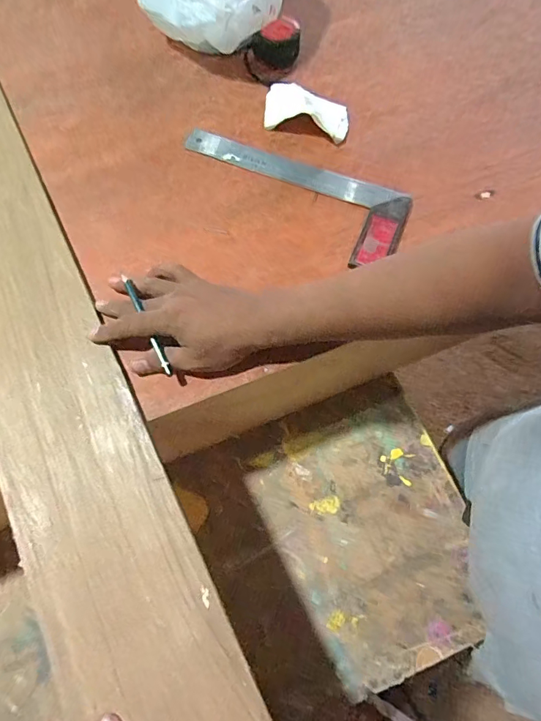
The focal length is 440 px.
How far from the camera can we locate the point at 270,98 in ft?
1.981

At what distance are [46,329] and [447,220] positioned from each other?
482 millimetres

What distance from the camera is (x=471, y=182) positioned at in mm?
567

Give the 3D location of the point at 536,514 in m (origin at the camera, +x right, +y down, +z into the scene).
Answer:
(0.194, 0.112, 0.321)

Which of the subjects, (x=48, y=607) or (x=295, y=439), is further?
(x=295, y=439)

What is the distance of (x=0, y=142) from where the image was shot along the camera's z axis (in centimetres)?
57.9

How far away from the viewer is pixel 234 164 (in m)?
0.575

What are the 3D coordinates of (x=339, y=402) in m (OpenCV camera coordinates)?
(0.103, 0.063, 0.662)

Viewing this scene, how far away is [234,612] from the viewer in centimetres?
55.4

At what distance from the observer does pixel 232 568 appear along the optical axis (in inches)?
22.61

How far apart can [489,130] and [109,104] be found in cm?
52.8

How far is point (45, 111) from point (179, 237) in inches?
11.66

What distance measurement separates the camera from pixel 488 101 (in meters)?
0.617

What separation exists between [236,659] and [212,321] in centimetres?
29.6

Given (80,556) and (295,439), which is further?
(295,439)

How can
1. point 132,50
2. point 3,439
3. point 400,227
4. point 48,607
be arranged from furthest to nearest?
point 132,50, point 400,227, point 3,439, point 48,607

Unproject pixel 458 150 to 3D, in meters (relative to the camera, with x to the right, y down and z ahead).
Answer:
(0.249, -0.278, 0.584)

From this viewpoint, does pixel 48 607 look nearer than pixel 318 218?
Yes

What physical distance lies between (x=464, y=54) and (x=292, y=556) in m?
0.763

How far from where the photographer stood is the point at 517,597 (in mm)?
344

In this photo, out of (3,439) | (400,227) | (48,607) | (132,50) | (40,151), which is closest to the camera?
(48,607)

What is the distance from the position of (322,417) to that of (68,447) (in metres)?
0.355

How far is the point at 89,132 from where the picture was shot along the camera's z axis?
0.603 metres
